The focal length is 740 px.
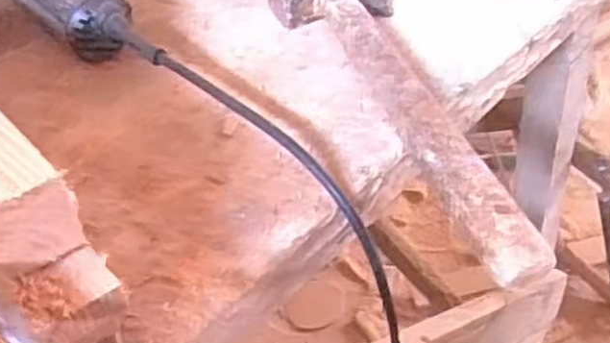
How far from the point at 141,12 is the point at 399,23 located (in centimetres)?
21.3

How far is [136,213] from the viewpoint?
430mm

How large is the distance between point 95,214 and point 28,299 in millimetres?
130

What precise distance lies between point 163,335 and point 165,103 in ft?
0.633

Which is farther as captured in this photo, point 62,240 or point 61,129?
point 61,129

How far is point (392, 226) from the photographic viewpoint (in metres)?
1.040

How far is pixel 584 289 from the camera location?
3.966ft

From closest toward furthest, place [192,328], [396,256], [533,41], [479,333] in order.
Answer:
1. [192,328]
2. [533,41]
3. [479,333]
4. [396,256]

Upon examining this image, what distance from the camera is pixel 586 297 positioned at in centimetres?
120.7

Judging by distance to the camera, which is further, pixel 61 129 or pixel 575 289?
pixel 575 289

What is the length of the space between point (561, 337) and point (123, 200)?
3.010 feet

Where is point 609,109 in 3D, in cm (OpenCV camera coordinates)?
(67.8, -14.0, 159.8)

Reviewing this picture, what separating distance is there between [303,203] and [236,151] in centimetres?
6.6

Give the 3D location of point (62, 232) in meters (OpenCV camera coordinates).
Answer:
(-0.100, 0.025, 0.313)

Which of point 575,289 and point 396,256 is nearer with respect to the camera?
point 396,256

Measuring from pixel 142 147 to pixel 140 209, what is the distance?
6.1 centimetres

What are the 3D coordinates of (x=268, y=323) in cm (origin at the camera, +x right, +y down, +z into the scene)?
(-6.0, 25.2, 122.7)

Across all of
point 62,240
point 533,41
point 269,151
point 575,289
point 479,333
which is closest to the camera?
point 62,240

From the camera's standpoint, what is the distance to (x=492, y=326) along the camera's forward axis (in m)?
0.727

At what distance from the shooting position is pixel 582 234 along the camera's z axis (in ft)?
4.242

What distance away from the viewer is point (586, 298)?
120.4 centimetres

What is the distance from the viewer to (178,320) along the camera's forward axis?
37.2cm

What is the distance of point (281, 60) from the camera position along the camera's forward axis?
541 mm
